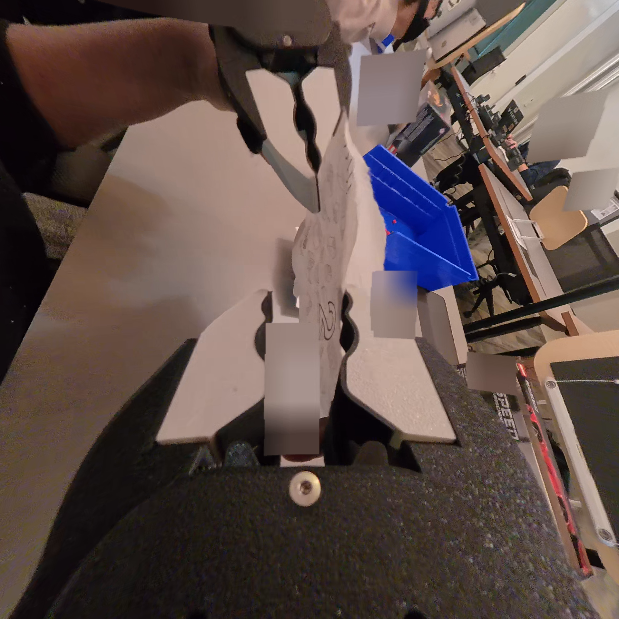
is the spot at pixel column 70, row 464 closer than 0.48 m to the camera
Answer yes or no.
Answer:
yes
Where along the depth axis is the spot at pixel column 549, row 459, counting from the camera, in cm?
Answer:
approx. 35.1 cm
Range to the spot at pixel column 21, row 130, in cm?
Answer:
approx. 23.2 cm
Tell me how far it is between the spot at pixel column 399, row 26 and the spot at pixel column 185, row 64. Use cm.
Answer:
approx. 80.5 cm
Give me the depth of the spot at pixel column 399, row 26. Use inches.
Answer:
approx. 27.4 in
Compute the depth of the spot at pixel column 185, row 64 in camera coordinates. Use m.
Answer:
approx. 0.219 m
